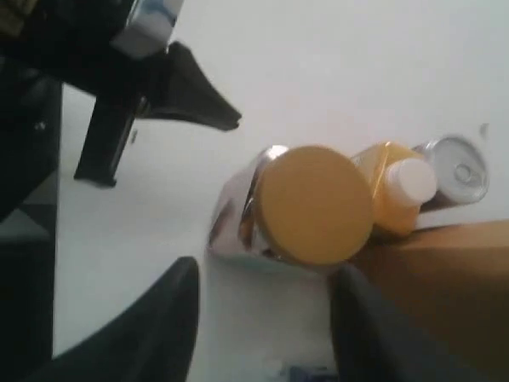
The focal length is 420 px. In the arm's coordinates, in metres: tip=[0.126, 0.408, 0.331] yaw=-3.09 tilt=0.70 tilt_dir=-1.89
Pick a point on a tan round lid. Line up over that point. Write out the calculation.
Tan round lid: pixel (312, 193)
Going straight down, the gripper lands at: (169, 305)
Error right in the picture ≈ 0.080 m
Error up in the picture ≈ 0.077 m
Picture right, in the arm's axes = (cos(yaw), sin(yaw)) = (cos(-3.09), sin(-3.09)) = (-0.999, -0.052)
Picture up, in the arm's axes = (-sin(yaw), cos(yaw)) = (0.052, -0.999)
Move = error right · picture right + error up · picture up = 0.080 · (-0.999, -0.052) + 0.077 · (0.052, -0.999) = (-0.076, -0.081) m
New position = tip + move = (0.126, 0.408) + (-0.076, -0.081) = (0.050, 0.327) m
Length of the move = √((-0.076)² + (-0.081)²) = 0.111 m
Lined up before moving (within 0.02 m)? 0.111 ≥ 0.02, so no
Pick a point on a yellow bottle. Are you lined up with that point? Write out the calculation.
Yellow bottle: pixel (402, 179)
Going straight down, the gripper lands at: (169, 305)
Error right in the picture ≈ 0.164 m
Error up in the picture ≈ 0.101 m
Picture right, in the arm's axes = (cos(yaw), sin(yaw)) = (cos(-3.09), sin(-3.09)) = (-0.999, -0.052)
Picture up, in the arm's axes = (-sin(yaw), cos(yaw)) = (0.052, -0.999)
Move = error right · picture right + error up · picture up = 0.164 · (-0.999, -0.052) + 0.101 · (0.052, -0.999) = (-0.159, -0.109) m
New position = tip + move = (0.126, 0.408) + (-0.159, -0.109) = (-0.033, 0.299) m
Length of the move = √((-0.159)² + (-0.109)²) = 0.193 m
Lined up (within 0.02 m)? 0.193 ≥ 0.02, so no
